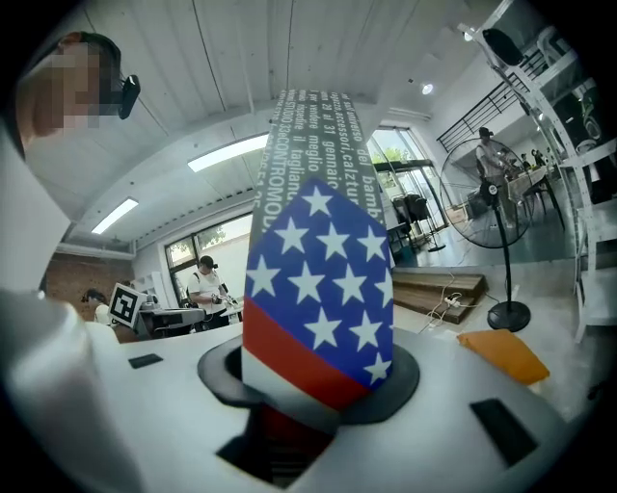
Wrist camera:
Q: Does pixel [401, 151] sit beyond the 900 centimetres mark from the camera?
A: nope
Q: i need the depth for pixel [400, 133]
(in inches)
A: 176.2 inches
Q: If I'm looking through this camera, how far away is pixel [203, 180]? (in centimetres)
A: 216.6 centimetres
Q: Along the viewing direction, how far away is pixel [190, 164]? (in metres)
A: 1.306 metres
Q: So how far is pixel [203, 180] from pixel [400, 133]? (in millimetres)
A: 7025 millimetres
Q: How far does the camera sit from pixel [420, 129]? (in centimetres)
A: 430.3 centimetres
